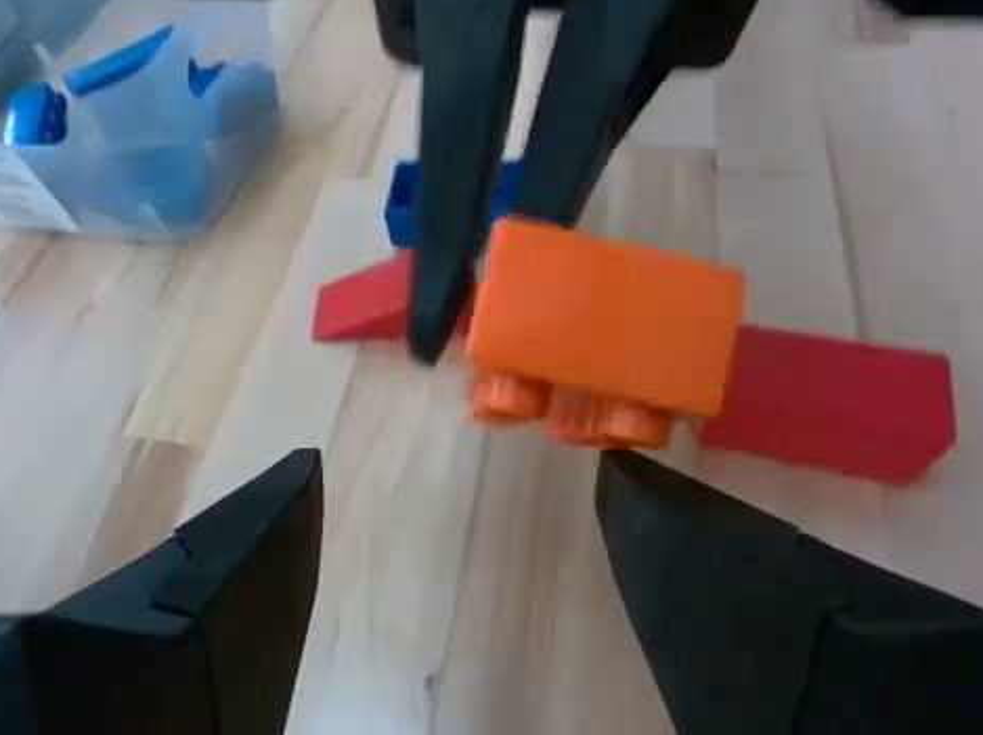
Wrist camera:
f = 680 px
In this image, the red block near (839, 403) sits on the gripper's right.
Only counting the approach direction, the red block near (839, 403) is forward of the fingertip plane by 3.0 inches.
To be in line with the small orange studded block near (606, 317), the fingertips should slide 0.6 inches right.
